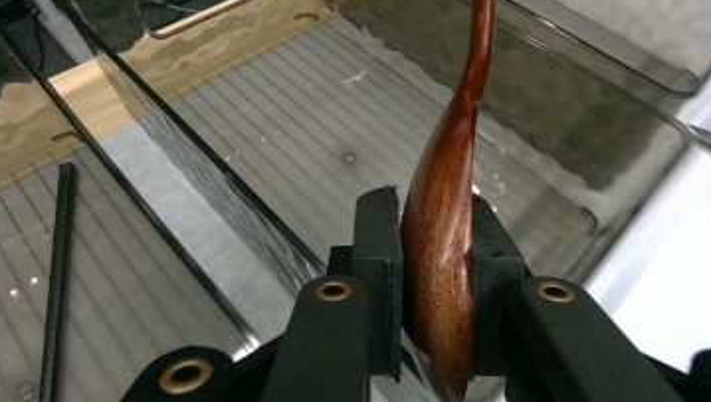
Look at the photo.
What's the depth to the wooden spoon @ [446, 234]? Around 80 mm.
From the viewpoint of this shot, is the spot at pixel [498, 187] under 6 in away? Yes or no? no
